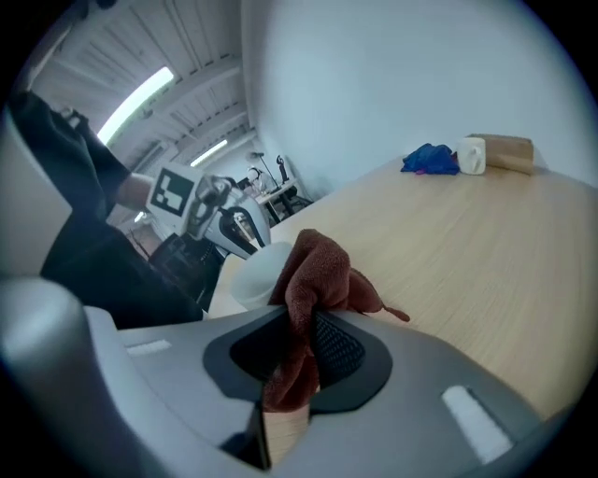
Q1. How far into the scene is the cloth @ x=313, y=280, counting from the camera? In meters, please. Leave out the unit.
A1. 0.10

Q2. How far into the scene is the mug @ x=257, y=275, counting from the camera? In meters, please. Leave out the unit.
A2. 0.17

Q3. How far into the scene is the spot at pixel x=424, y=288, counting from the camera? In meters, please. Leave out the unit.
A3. 0.13

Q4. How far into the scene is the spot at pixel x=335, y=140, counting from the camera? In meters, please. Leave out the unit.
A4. 1.07

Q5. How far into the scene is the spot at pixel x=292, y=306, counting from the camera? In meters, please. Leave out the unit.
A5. 0.10

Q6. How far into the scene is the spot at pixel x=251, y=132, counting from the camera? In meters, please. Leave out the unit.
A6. 3.58

